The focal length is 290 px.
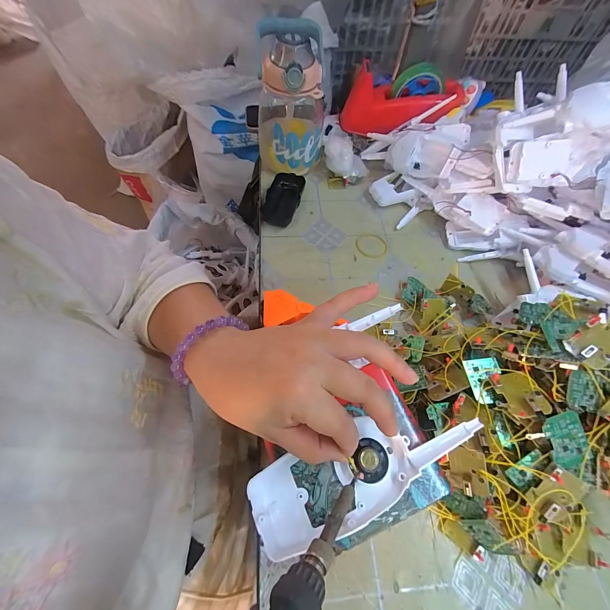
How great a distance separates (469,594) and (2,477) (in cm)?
35.9

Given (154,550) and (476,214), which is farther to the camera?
(476,214)

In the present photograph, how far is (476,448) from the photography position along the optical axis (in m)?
0.248

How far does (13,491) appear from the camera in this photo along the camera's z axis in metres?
0.167

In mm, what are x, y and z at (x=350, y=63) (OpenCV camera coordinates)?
(137, -727, 867)

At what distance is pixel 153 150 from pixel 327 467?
38.42 inches

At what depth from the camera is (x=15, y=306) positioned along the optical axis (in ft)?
0.598

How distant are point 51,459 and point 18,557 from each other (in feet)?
0.157

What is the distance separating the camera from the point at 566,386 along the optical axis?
0.254 meters

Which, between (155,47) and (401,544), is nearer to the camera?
(401,544)

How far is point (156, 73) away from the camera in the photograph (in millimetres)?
605

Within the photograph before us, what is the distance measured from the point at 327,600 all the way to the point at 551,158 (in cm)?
55.4

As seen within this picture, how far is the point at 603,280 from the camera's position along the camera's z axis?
34.4 cm

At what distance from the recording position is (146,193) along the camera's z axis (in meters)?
0.983

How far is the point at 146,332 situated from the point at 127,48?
25.66 inches

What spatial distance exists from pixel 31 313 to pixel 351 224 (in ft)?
1.320

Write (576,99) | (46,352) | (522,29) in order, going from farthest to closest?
(522,29), (576,99), (46,352)

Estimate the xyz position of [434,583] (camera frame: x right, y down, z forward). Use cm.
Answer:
(11.3, 24.3, 25.1)

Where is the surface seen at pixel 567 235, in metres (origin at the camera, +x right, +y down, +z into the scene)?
(0.334, -0.089, 0.367)

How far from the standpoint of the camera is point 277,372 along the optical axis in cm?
17.6

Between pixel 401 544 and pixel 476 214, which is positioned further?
pixel 476 214

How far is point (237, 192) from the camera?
0.786 meters

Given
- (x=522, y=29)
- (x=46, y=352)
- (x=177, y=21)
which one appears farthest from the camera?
(x=522, y=29)
